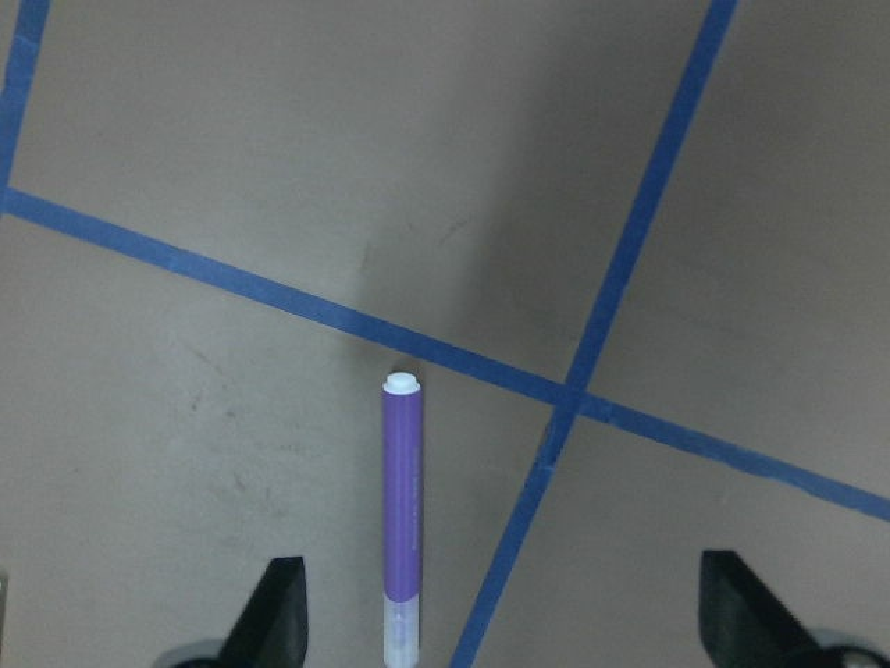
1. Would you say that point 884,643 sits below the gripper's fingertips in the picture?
Yes.
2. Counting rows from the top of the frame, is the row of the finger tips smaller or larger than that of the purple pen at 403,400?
Larger.
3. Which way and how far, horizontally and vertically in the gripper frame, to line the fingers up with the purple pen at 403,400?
3.1 centimeters to the left / 2.1 centimeters up.
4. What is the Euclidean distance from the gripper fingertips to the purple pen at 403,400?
Approximately 10.8 centimeters.
